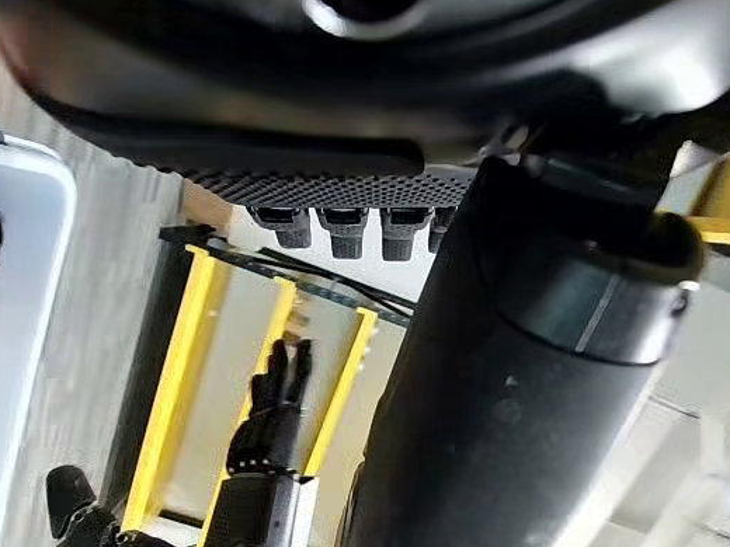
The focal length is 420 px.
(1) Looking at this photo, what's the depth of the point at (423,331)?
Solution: 0.075 meters
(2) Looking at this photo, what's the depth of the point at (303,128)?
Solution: 0.057 meters
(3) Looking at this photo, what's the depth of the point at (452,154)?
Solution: 0.061 meters
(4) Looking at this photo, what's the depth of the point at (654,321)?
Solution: 0.059 meters
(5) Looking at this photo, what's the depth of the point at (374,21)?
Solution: 0.048 meters
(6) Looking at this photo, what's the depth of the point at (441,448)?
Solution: 0.075 meters
